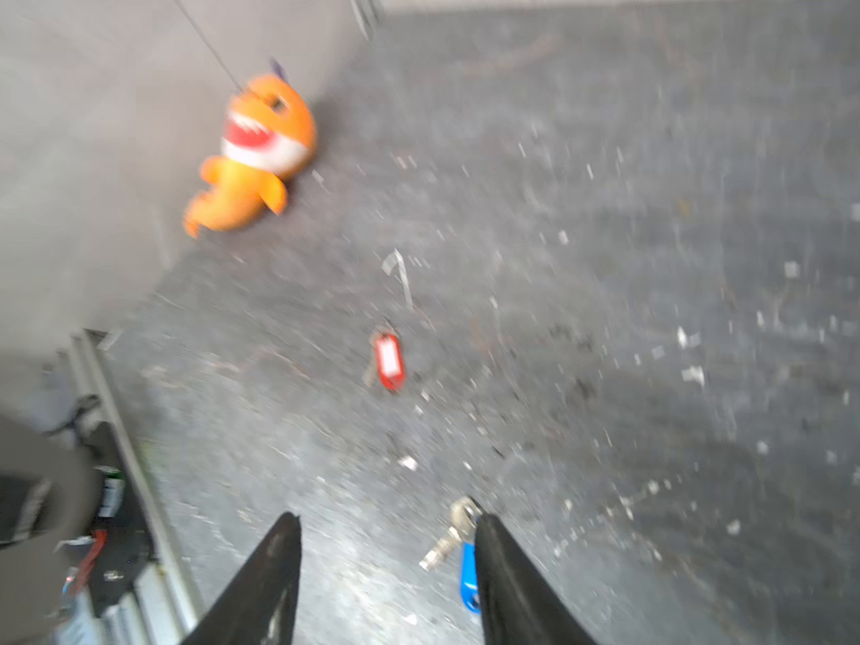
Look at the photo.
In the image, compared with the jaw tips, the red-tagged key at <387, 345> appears higher.
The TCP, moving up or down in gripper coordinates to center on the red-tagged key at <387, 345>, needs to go 0.077 metres down.
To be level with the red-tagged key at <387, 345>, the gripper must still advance 0.223 metres.
